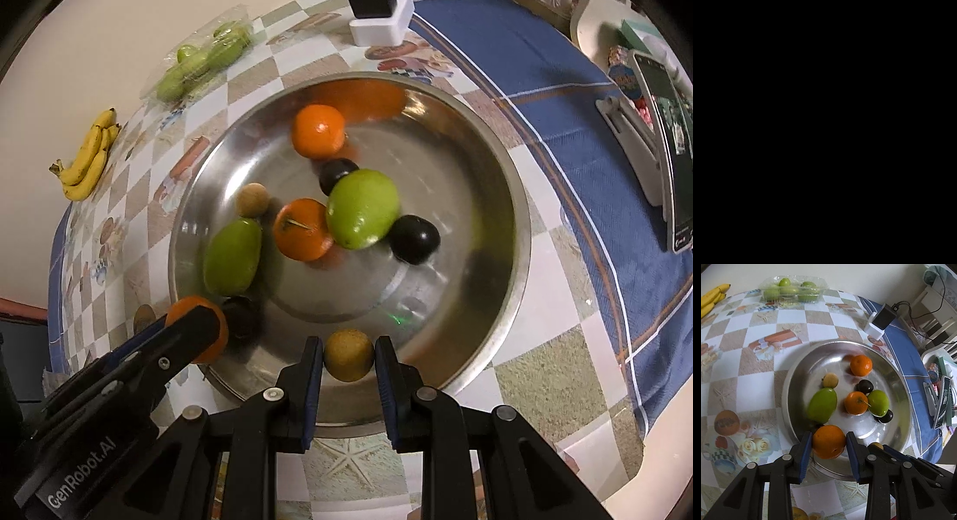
less depth (point (867,434) vs point (906,373)):
Point (867,434).
less depth (point (827,308) vs the charger seen at (880,319)):
The charger seen at (880,319).
less depth (the steel bowl seen at (902,390) vs the table seen at (750,386)):
The table.
less depth (point (927,355) vs point (767,429)):
Point (767,429).
less depth (point (823,431) vs point (888,439)):
Point (823,431).
the steel bowl seen at (902,390) to the charger seen at (880,319) dist:
185 millimetres.
